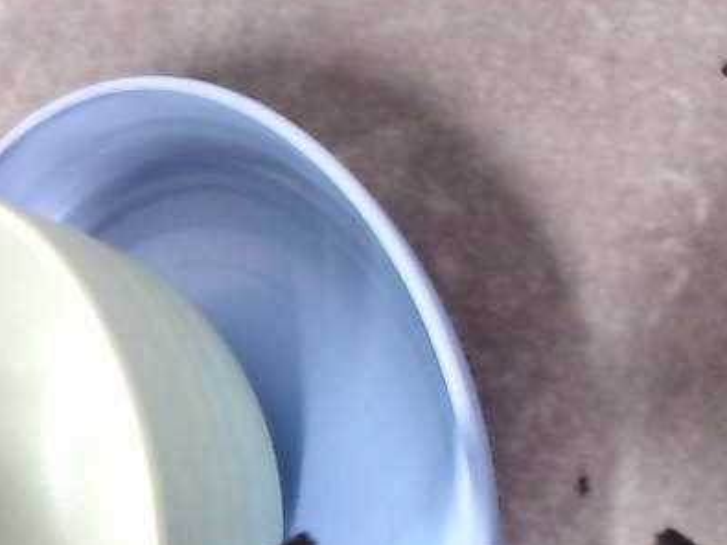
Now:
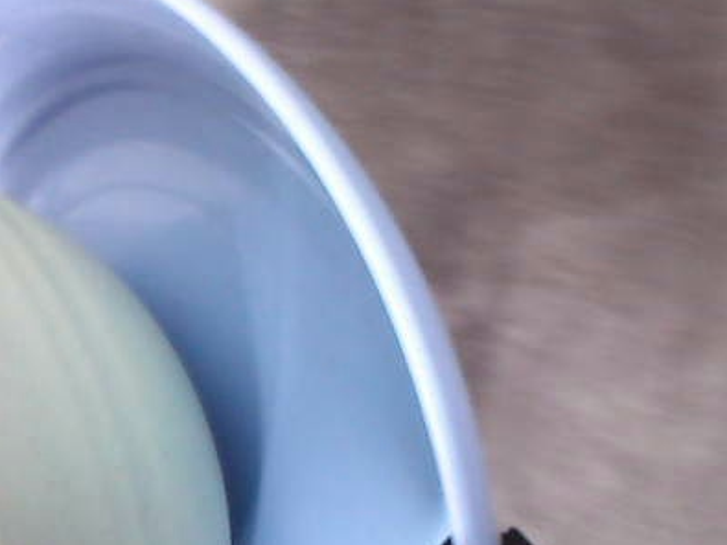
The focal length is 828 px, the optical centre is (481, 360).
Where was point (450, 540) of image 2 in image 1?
moved
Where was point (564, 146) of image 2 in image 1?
hidden
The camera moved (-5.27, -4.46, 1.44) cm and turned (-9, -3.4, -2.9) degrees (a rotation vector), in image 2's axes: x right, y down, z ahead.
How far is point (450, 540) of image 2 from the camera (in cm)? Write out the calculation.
Match in image 1: it moved, so can't triangulate
Depth ≈ 11.6 cm
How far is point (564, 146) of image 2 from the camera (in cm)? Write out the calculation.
Match in image 1: hidden, so can't triangulate
Depth ≈ 17.5 cm
